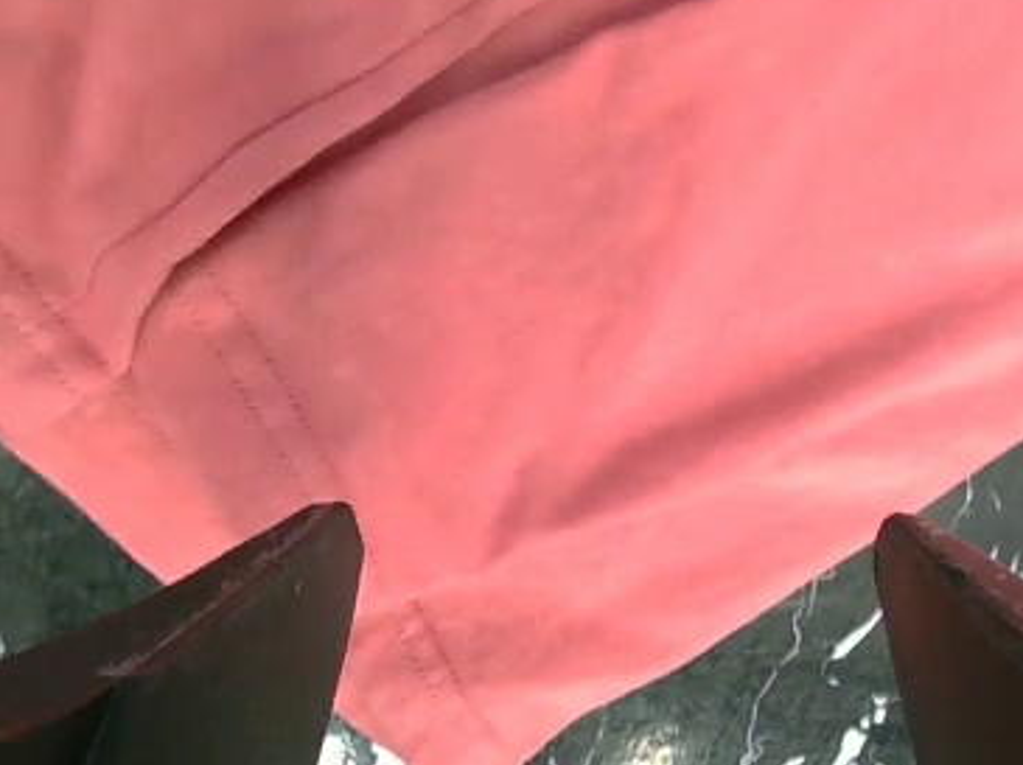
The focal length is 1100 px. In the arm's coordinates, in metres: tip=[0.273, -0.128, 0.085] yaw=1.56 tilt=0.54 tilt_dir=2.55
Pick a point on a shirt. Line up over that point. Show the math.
Shirt: pixel (710, 133)
Spot straight below the gripper: (506, 355)
Offset right in the picture ≈ 0.039 m
Offset up in the picture ≈ 0.040 m
Picture right, in the arm's axes = (cos(yaw), sin(yaw)) = (cos(1.56), sin(1.56)) = (0.011, 1.000)
Picture up, in the arm's axes = (-sin(yaw), cos(yaw)) = (-1.000, 0.011)
Move = offset right * picture right + offset up * picture up = 0.039 * (0.011, 1.000) + 0.040 * (-1.000, 0.011) = (-0.040, 0.039) m
Goal = tip + move = (0.273, -0.128) + (-0.040, 0.039) = (0.233, -0.089) m
Distance to move = sqrt((-0.040)^2 + 0.039^2) = 0.056 m
Lined up already (within 0.02 m)? 0.056 >= 0.02, so no
